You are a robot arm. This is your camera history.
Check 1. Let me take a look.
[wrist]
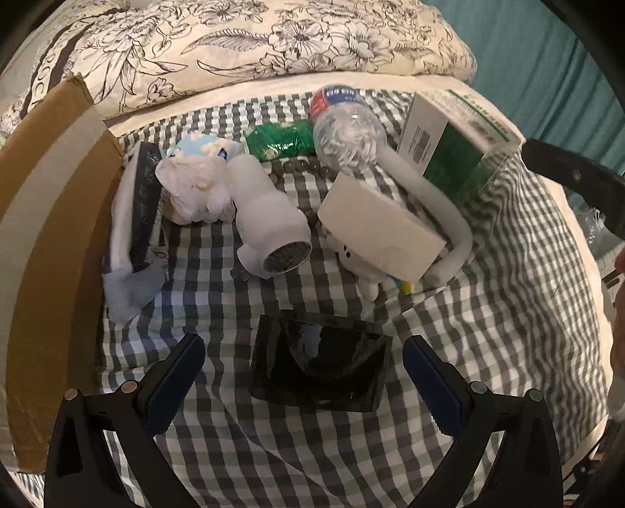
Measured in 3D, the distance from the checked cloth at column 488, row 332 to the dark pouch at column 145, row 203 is 26.2 cm.
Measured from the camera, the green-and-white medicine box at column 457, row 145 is 13.1 cm away.
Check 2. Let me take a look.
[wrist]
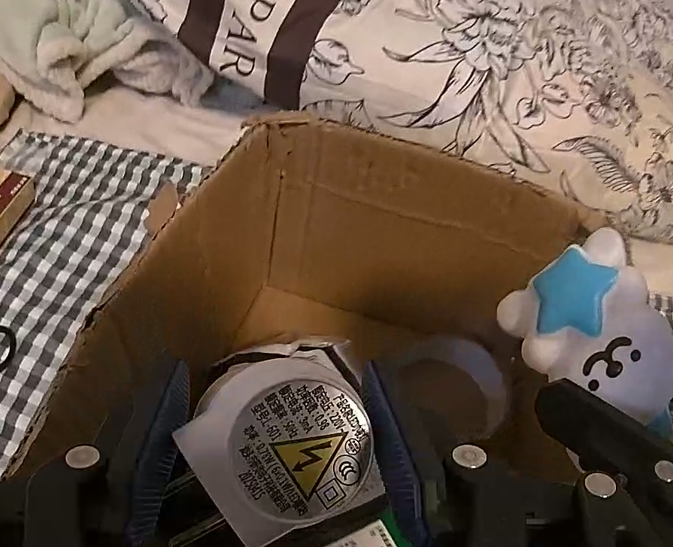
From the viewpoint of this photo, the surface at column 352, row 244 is 30.1 cm away.
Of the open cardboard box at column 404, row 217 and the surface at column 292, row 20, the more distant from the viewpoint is the surface at column 292, row 20.
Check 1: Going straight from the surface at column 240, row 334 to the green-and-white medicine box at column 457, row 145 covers 19.9 cm.
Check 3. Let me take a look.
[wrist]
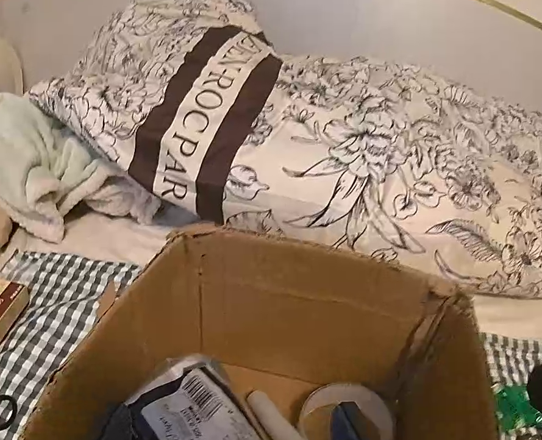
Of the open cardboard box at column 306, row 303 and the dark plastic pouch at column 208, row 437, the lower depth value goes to the dark plastic pouch.
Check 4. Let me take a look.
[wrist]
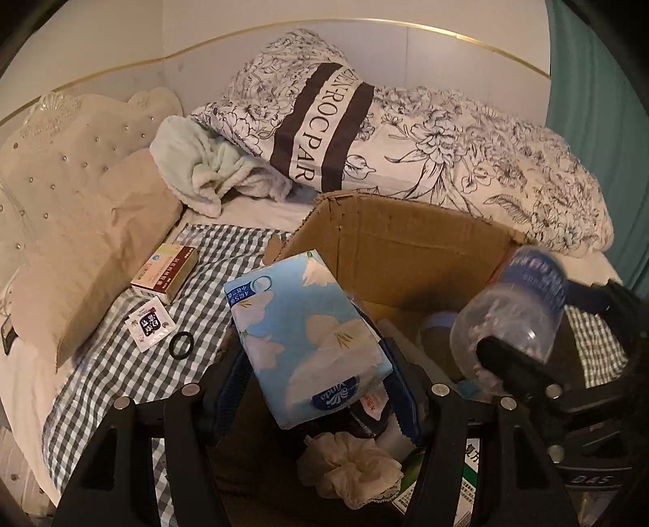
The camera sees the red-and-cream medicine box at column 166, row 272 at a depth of 33.0 cm.
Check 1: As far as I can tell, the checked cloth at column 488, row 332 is 14.4 cm from the camera.
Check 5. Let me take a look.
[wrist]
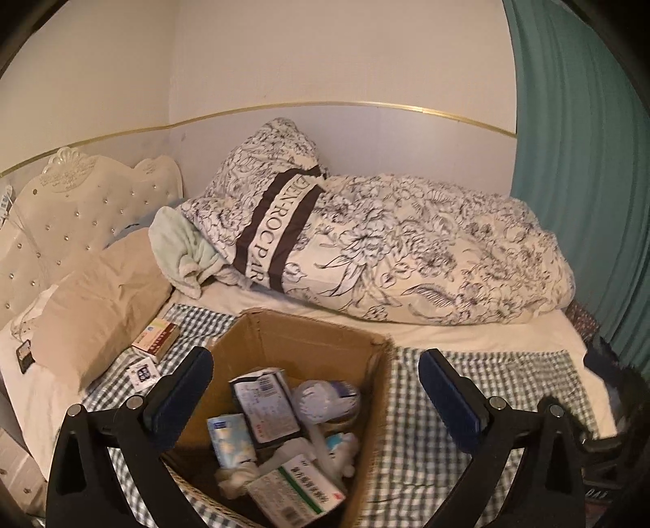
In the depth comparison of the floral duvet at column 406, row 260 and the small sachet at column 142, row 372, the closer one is the small sachet.
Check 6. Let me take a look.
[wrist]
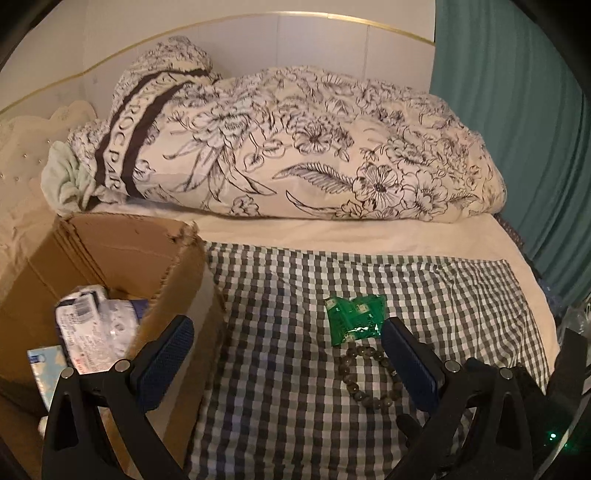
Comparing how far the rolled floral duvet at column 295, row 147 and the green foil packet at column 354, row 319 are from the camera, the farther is the rolled floral duvet.
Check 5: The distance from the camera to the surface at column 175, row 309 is 58.5 cm.
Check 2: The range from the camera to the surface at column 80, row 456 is 7.3 cm.
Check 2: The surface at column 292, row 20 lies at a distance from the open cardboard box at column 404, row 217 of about 23.5 cm.
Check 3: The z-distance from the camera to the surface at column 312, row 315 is 29.6 cm.
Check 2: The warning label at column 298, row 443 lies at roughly 9.6 cm from the camera.
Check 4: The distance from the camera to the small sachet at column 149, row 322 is 28.6 cm.
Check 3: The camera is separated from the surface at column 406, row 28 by 101.4 cm.
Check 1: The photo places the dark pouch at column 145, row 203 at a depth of 12.1 cm.
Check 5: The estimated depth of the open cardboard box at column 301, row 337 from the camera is 37.4 cm.
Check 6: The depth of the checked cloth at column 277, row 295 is 29.7 cm.
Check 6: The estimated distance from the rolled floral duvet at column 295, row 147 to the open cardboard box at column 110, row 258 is 32.2 cm.
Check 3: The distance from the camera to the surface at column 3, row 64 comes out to 113.8 cm.
